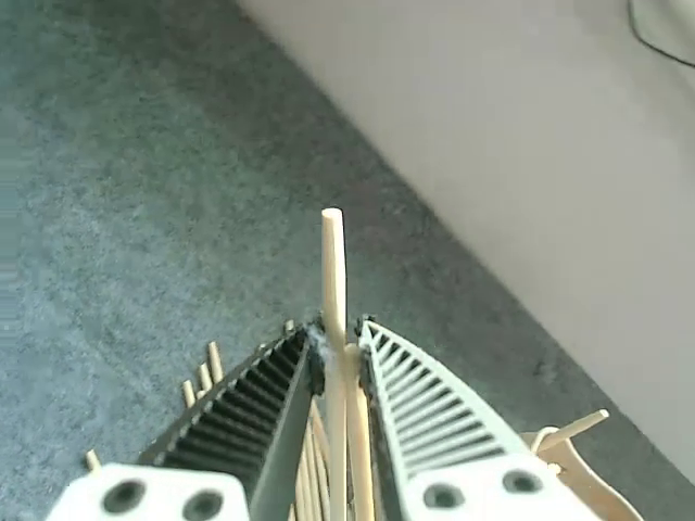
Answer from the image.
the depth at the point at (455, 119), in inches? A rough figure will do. 17 inches
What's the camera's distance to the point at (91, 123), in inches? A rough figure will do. 14 inches
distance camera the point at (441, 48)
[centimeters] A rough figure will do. 40 centimeters
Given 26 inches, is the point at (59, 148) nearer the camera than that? Yes
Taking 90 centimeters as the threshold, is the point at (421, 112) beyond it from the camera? No
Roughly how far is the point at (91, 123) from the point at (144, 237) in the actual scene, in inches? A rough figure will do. 4 inches
